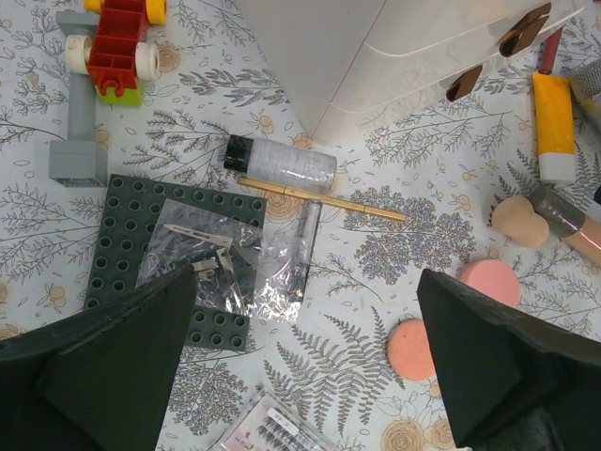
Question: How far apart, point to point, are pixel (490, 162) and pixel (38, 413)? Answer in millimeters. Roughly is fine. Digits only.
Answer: 416

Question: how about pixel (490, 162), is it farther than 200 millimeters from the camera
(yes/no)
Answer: yes

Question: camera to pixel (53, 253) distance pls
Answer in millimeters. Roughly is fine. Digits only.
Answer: 321

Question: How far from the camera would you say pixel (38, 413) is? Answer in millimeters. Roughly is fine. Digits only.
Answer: 67

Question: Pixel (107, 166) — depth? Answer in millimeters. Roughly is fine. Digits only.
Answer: 337

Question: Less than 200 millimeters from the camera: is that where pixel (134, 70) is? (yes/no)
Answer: no

